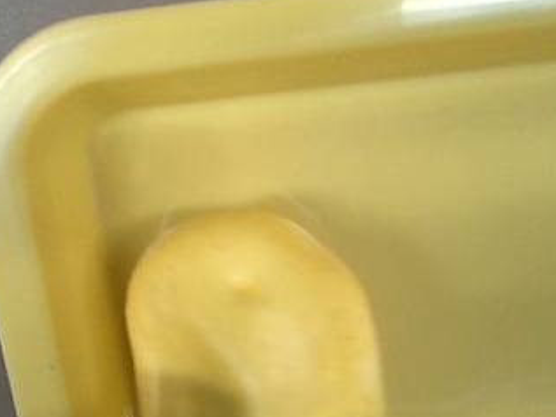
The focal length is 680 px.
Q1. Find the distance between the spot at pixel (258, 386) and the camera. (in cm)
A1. 15.1 centimetres.

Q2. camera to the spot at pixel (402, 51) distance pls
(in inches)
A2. 7.1 inches.

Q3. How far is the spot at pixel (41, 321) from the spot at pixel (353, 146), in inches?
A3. 4.0 inches.

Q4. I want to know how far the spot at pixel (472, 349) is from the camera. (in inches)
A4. 8.0 inches.

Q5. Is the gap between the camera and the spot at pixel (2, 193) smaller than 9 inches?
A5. Yep.

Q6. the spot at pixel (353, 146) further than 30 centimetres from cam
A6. Nope.

